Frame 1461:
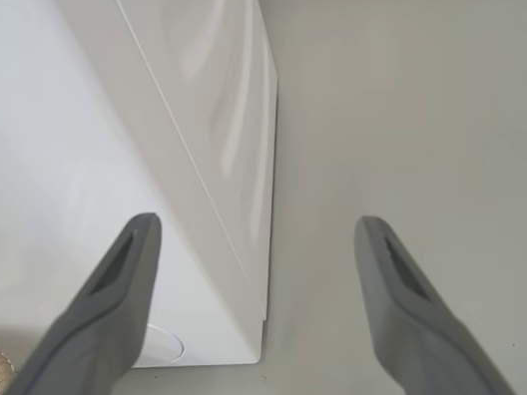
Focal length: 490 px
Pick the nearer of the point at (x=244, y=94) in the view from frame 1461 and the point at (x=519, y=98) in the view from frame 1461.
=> the point at (x=244, y=94) in the view from frame 1461
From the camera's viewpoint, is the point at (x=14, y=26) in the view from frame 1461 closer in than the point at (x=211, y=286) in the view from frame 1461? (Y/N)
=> Y
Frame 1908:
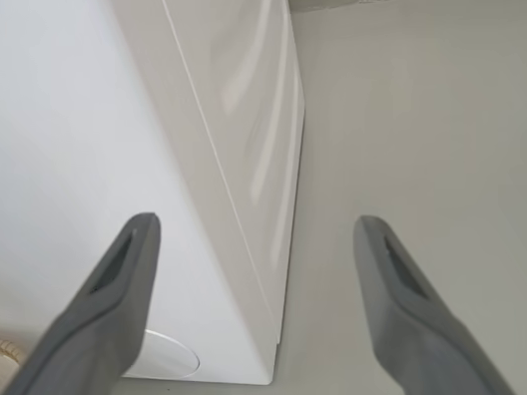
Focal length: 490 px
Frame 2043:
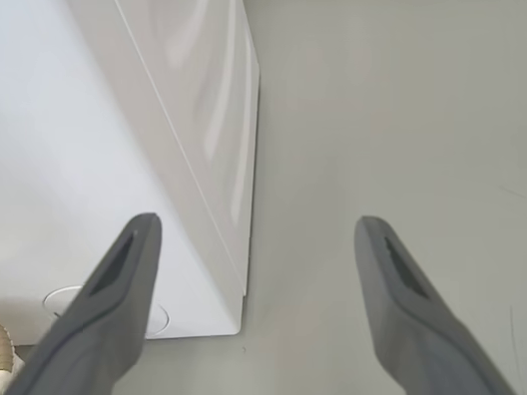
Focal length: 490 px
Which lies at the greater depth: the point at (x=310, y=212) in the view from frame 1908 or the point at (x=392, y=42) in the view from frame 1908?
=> the point at (x=392, y=42) in the view from frame 1908
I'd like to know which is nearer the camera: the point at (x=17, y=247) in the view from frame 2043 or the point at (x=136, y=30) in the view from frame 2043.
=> the point at (x=136, y=30) in the view from frame 2043
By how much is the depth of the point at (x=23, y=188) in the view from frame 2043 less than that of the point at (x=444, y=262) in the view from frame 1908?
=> 20.6 cm
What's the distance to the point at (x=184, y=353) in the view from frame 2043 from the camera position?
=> 47.5 cm
